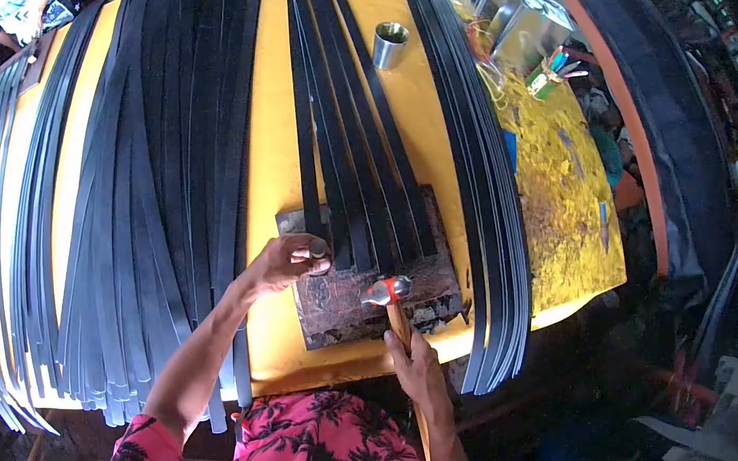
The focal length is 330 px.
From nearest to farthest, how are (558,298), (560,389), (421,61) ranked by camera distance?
(558,298) → (421,61) → (560,389)

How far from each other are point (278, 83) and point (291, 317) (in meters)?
0.485

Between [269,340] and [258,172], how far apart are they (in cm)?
31.1

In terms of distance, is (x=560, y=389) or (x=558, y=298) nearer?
(x=558, y=298)

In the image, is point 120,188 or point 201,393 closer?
point 201,393

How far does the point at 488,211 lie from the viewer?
0.641 meters

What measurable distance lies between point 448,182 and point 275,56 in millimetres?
466

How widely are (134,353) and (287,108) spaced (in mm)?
560

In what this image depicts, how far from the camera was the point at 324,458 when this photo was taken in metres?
0.314

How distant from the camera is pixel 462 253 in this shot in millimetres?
621

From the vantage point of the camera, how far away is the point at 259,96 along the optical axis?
2.045 feet

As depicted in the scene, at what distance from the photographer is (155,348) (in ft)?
1.476

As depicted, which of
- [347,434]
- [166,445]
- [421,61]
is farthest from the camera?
[421,61]

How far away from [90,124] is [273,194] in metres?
0.489

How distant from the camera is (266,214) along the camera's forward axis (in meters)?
0.573

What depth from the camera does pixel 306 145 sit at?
614 mm

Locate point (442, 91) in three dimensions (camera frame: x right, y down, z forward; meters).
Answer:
(0.177, -0.322, 0.698)

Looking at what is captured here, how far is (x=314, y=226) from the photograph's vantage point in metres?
0.561

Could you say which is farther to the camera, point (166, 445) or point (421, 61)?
point (421, 61)

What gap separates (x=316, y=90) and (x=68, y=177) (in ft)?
1.945

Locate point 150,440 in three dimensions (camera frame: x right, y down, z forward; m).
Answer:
(-0.210, 0.203, 0.217)

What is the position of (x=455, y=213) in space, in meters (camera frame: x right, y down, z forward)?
(0.173, -0.037, 0.636)

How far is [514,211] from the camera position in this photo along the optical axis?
0.645 m
